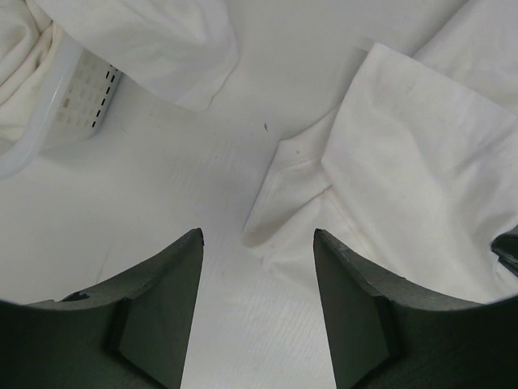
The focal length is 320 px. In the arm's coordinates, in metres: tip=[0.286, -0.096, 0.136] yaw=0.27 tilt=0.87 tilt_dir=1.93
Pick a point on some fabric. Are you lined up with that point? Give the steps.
Fabric: at (29, 36)
Where the gripper would land if lowered vertically: (274, 216)
Error right in the image ≈ -0.132 m
Error up in the image ≈ 0.109 m
Image right, in the arm's axes = (cos(yaw), sin(yaw)) = (cos(0.27), sin(0.27)) = (0.964, 0.267)
Image up, in the arm's axes = (-sin(yaw), cos(yaw)) = (-0.267, 0.964)
Move = error right · image right + error up · image up = -0.132 · (0.964, 0.267) + 0.109 · (-0.267, 0.964) = (-0.156, 0.070) m
Target = tip + move = (0.286, -0.096) + (-0.156, 0.070) = (0.130, -0.026) m
Distance to move = √((-0.156)² + 0.070²) = 0.171 m
Lined up (within 0.02 m)? 0.171 ≥ 0.02, so no
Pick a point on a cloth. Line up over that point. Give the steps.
Cloth: at (175, 46)
Where the gripper would land if lowered vertically: (274, 216)
Error right in the image ≈ -0.059 m
Error up in the image ≈ 0.114 m
Image right, in the arm's axes = (cos(yaw), sin(yaw)) = (cos(0.27), sin(0.27)) = (0.964, 0.267)
Image up, in the arm's axes = (-sin(yaw), cos(yaw)) = (-0.267, 0.964)
Move = error right · image right + error up · image up = -0.059 · (0.964, 0.267) + 0.114 · (-0.267, 0.964) = (-0.087, 0.094) m
Target = tip + move = (0.286, -0.096) + (-0.087, 0.094) = (0.199, -0.002) m
Distance to move = √((-0.087)² + 0.094²) = 0.128 m
Lined up before the move (within 0.02 m)? 0.128 ≥ 0.02, so no
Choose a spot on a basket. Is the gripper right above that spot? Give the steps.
Basket: at (79, 83)
Where the gripper would land if lowered vertically: (274, 216)
Error right in the image ≈ -0.127 m
Error up in the image ≈ 0.094 m
Image right, in the arm's axes = (cos(yaw), sin(yaw)) = (cos(0.27), sin(0.27)) = (0.964, 0.267)
Image up, in the arm's axes = (-sin(yaw), cos(yaw)) = (-0.267, 0.964)
Move = error right · image right + error up · image up = -0.127 · (0.964, 0.267) + 0.094 · (-0.267, 0.964) = (-0.148, 0.057) m
Target = tip + move = (0.286, -0.096) + (-0.148, 0.057) = (0.138, -0.039) m
Distance to move = √((-0.148)² + 0.057²) = 0.159 m
Lined up (within 0.02 m)? 0.159 ≥ 0.02, so no
